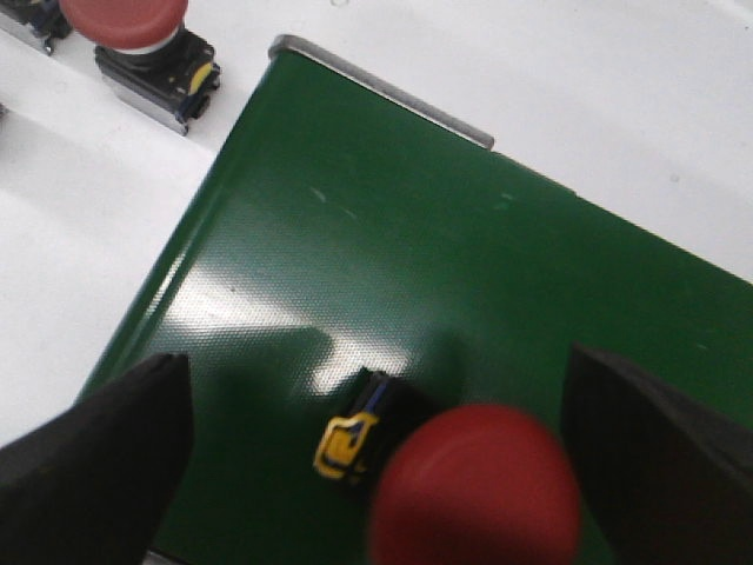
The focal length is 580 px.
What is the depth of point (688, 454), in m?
0.076
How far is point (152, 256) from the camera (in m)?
0.239
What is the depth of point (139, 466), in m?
0.089
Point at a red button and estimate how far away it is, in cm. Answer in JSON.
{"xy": [479, 487], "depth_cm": 10.4}
